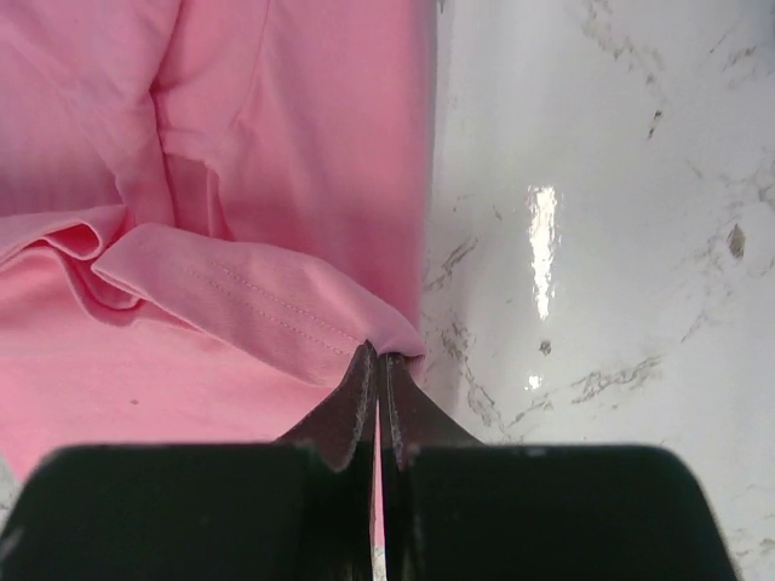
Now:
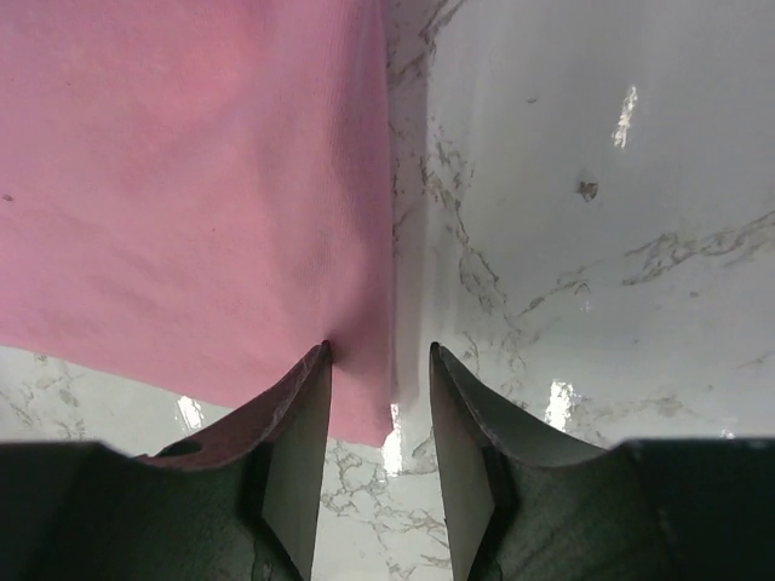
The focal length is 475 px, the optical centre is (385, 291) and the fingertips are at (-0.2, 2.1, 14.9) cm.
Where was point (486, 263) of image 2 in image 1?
[485, 393]
